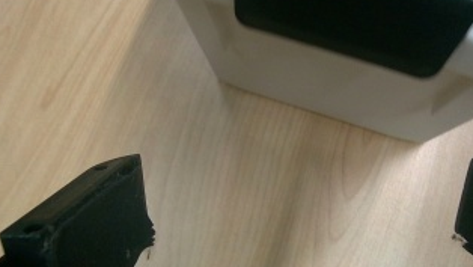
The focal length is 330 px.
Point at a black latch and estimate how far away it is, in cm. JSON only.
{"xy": [362, 15], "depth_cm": 9.2}
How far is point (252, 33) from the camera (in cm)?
15.1
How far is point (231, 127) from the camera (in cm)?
22.8
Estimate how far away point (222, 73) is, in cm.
21.3
